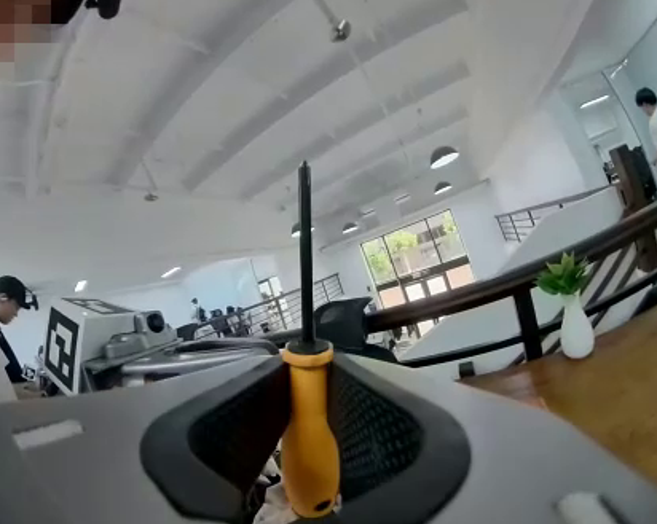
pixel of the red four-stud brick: Not visible
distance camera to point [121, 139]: 8 ft
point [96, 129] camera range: 6 ft
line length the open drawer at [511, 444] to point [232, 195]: Not found
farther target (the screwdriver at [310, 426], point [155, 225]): Point [155, 225]
